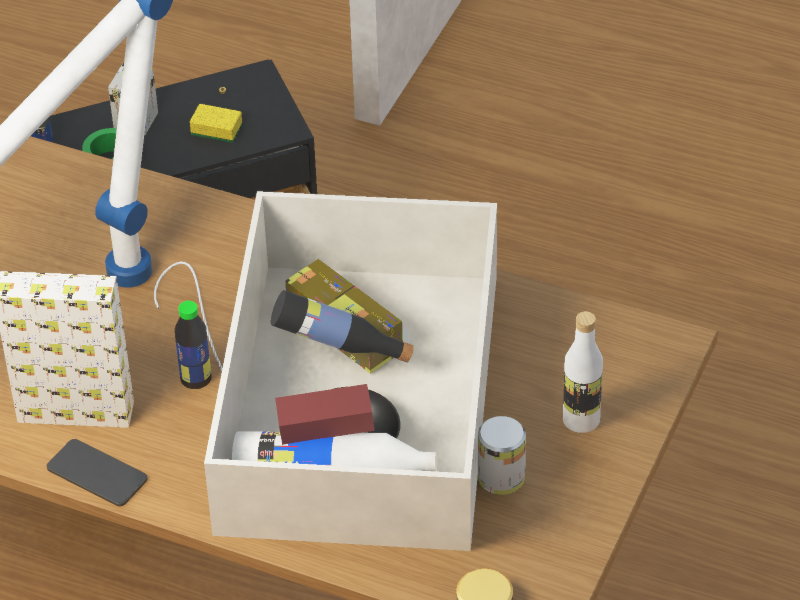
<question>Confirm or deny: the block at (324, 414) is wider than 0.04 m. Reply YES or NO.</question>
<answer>YES</answer>
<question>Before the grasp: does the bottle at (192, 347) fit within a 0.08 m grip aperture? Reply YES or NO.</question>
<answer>YES</answer>
